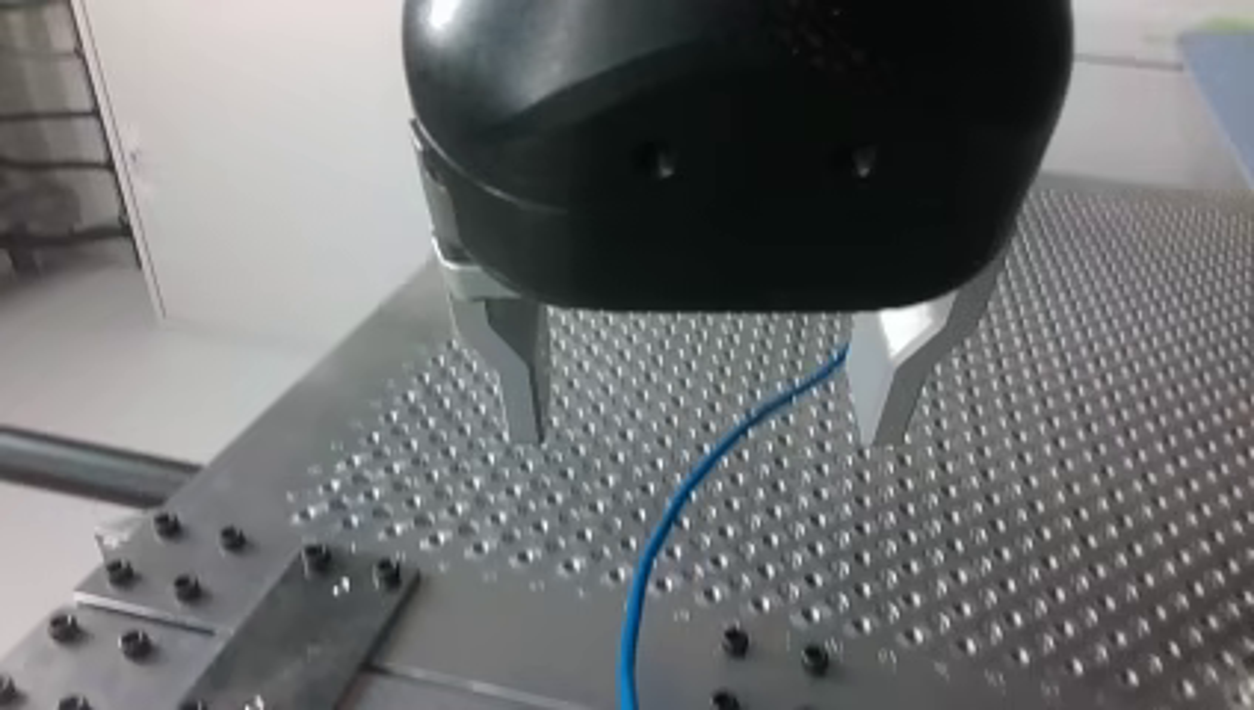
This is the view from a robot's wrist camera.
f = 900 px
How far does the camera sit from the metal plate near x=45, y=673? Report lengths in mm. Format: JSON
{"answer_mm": 317}
